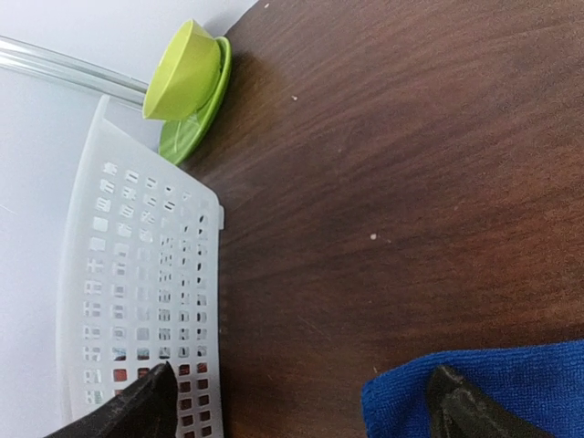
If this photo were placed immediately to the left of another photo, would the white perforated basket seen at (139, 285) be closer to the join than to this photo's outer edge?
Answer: no
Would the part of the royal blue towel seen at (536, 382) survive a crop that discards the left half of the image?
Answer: yes
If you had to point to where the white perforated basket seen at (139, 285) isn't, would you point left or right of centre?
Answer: right
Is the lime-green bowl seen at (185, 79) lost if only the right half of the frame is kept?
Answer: yes
